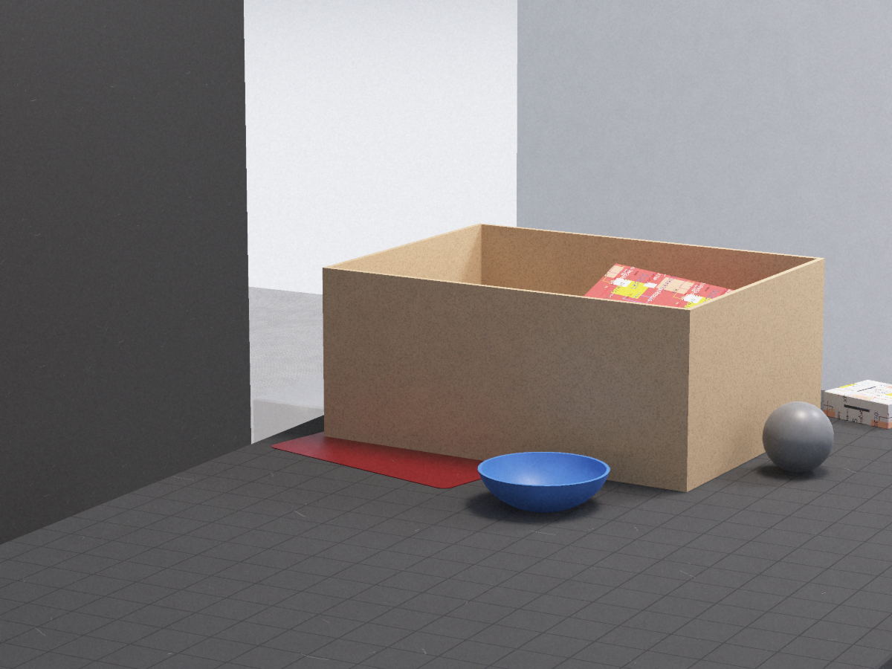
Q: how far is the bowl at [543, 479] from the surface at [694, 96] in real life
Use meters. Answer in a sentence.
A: The 3D distance between the surface at [694, 96] and the bowl at [543, 479] comes to 4.83 m.
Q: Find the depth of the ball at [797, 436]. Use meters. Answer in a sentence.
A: The distance between the camera and the ball at [797, 436] comes out to 2.48 m.
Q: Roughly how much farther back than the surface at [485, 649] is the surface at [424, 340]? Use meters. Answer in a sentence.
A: Measured from the camera, the surface at [424, 340] sits behind the surface at [485, 649] by 0.55 m.
